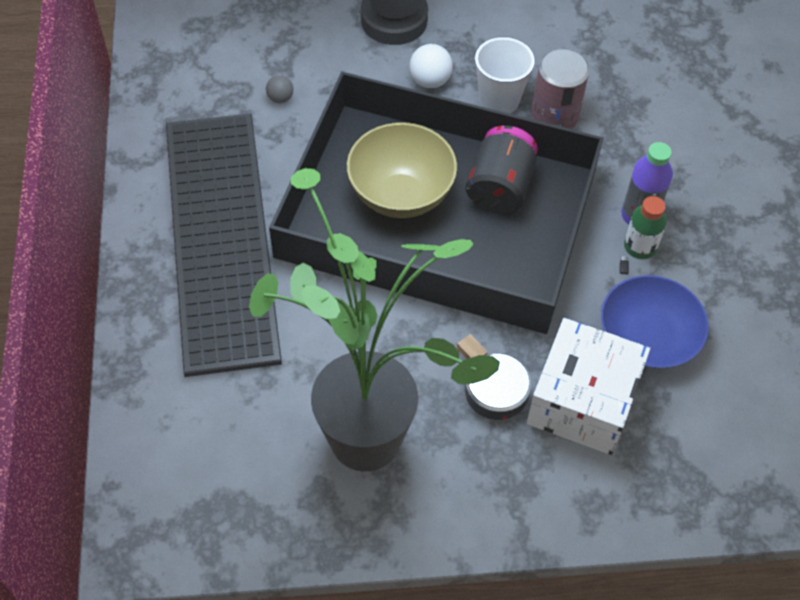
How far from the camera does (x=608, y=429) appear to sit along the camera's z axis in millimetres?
1461

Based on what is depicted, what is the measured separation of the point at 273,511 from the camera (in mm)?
1466

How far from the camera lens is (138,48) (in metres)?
1.87

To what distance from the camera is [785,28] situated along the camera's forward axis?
6.293 feet

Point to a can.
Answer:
(560, 88)

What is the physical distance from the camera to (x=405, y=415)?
1.41m

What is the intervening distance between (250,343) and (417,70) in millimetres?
516

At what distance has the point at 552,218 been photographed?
5.598ft

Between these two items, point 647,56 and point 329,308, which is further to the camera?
point 647,56

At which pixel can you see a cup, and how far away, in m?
(505, 66), 1.808 m

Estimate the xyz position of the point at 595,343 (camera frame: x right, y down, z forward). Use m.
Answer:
(0.250, 0.056, 1.505)

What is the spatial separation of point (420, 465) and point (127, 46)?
85.3cm

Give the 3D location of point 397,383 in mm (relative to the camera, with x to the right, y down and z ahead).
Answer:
(-3, 102, 1432)

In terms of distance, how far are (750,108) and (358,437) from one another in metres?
0.87

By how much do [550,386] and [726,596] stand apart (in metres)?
0.81

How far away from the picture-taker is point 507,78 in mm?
1824

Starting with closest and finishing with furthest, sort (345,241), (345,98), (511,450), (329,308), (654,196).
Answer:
(329,308), (345,241), (511,450), (654,196), (345,98)

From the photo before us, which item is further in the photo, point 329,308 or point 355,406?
point 355,406

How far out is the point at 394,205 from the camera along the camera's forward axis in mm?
1709
